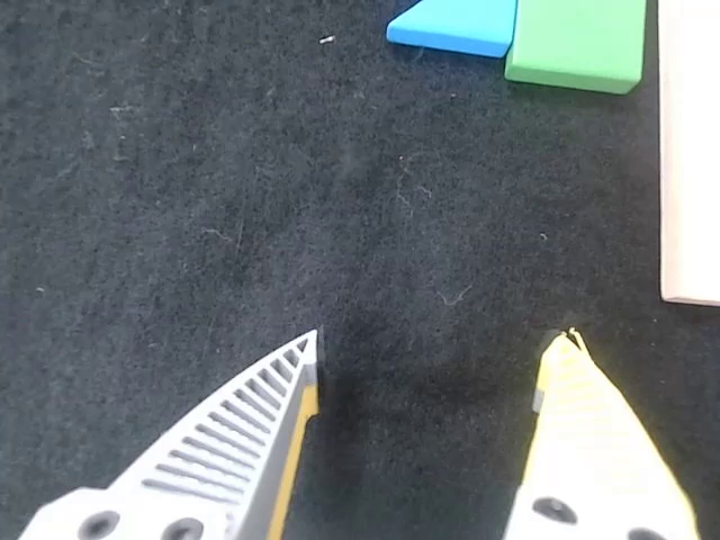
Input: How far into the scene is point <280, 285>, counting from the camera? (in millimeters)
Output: Estimated at 138 mm.
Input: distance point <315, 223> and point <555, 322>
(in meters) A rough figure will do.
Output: About 0.07 m.
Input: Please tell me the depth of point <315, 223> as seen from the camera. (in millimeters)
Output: I'd estimate 140 mm.
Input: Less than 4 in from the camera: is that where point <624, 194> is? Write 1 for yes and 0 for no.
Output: 0
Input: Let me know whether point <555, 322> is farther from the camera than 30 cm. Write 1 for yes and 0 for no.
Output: 0
